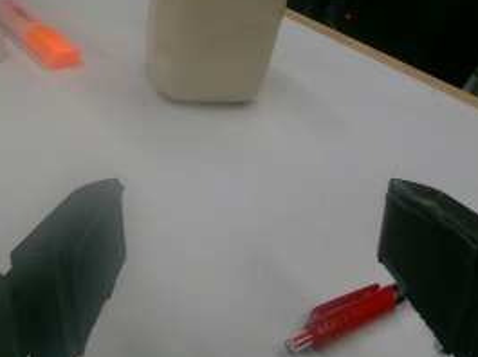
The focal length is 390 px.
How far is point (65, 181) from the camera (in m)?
0.201
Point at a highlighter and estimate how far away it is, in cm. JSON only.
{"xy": [45, 42], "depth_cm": 28.5}
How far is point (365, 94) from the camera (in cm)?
35.7
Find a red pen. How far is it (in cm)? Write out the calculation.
Location: (347, 312)
Opposite edges: (334, 300), (350, 330)
Span in the image = √((350 - 334)² + (330 - 300)²) = 34 px
Real span ≈ 1.4 cm
Depth = focal length · real span / span in the image = 390 · 1.4 / 34 = 16.1 cm
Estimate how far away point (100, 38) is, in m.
0.337
